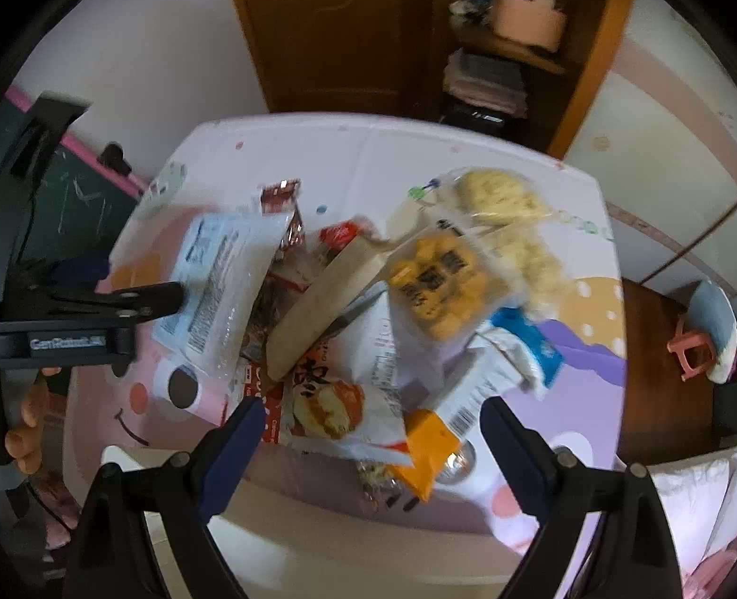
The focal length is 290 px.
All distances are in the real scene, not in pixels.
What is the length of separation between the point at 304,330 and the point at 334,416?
60 millimetres

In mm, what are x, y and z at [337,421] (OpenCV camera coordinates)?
(-17, 65, 145)

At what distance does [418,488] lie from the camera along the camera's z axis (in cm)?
14.3

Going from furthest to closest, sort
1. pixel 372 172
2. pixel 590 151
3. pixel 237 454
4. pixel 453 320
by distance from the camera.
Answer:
pixel 590 151
pixel 372 172
pixel 453 320
pixel 237 454

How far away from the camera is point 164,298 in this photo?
0.403 feet

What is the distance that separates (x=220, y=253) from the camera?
0.707ft

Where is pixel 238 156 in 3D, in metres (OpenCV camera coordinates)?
(-0.176, -0.197, 0.330)

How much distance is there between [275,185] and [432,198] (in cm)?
15.6

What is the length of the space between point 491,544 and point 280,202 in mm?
328

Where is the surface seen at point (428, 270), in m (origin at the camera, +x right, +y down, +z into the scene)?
(0.042, -0.020, 0.199)

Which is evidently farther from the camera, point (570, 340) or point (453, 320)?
point (570, 340)

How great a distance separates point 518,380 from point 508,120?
925mm

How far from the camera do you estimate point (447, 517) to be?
0.559 feet

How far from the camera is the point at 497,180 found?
246mm

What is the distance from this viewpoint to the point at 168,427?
20.6 cm

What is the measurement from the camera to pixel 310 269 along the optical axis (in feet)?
0.752

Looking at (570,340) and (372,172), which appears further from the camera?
(372,172)

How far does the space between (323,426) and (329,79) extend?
4.947 feet

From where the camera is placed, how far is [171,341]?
0.682ft

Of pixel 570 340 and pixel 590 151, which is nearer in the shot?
pixel 570 340

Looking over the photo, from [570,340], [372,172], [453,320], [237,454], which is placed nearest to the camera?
[237,454]

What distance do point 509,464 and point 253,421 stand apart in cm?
9.2

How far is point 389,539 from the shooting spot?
135 millimetres
